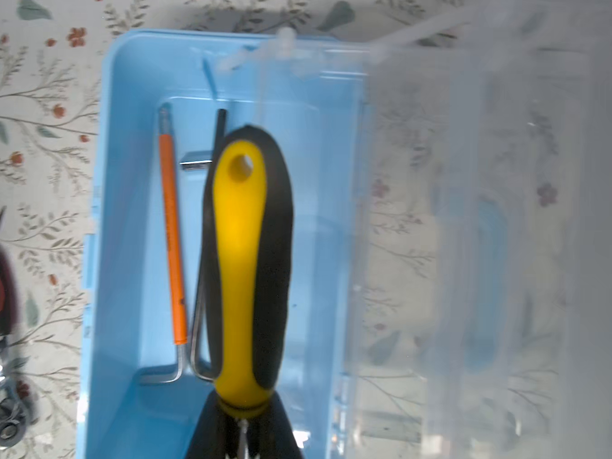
1. In this image, is pixel (392, 187) over 10 centimeters away from the camera? Answer in JSON.
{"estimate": true}
2. Pixel (302, 155): more than 12 centimeters from the lens or not? Answer in JSON.
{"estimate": true}
3. What's the depth of pixel (16, 348) in this frame, in cm? Answer in JSON.
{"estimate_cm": 21.7}
4. I want to know how far pixel (570, 7) is from the camera. In cm, please. Answer in JSON.
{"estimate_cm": 28.3}
5. I want to know how far pixel (436, 391) is from the camera. In cm, please. Answer in JSON.
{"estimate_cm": 26.5}
6. What is the distance between the camera and pixel (395, 300), in cm? Answer in JSON.
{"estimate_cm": 26.1}
7. If you stretched a string from pixel (392, 187) straight to pixel (395, 300), how long would it be, in cm? Answer in JSON.
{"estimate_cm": 8.4}
8. Could you check if pixel (76, 46) is closer to the camera than 10 centimeters? Answer in JSON.
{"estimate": false}
